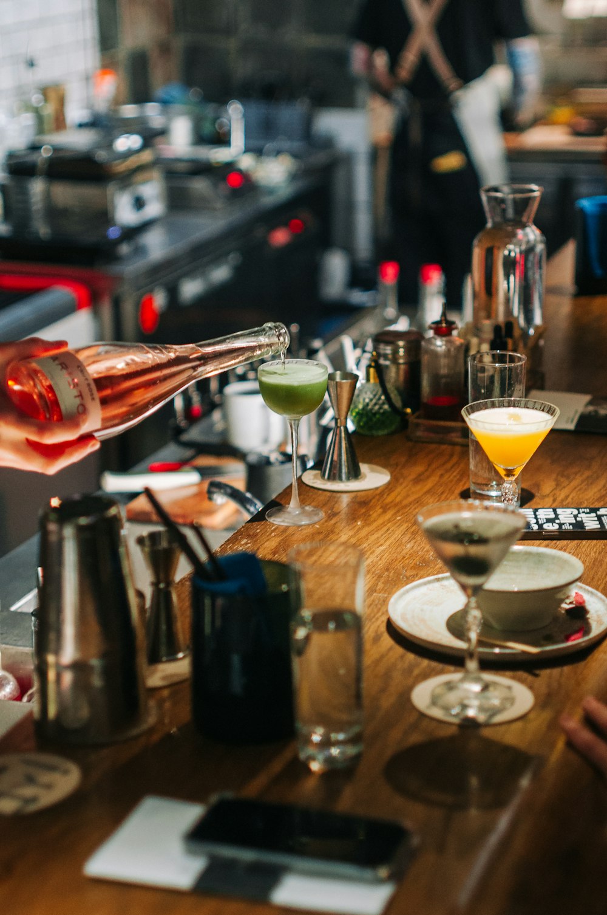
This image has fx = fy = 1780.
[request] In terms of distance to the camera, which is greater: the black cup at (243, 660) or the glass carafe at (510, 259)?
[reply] glass carafe
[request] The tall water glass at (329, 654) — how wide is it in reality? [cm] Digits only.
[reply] 4.9
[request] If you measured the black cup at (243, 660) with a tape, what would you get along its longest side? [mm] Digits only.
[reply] 129
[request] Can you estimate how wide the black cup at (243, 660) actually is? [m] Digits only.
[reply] 0.069
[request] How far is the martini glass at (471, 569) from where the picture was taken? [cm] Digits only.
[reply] 125.3
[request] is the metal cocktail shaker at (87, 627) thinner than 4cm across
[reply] No.
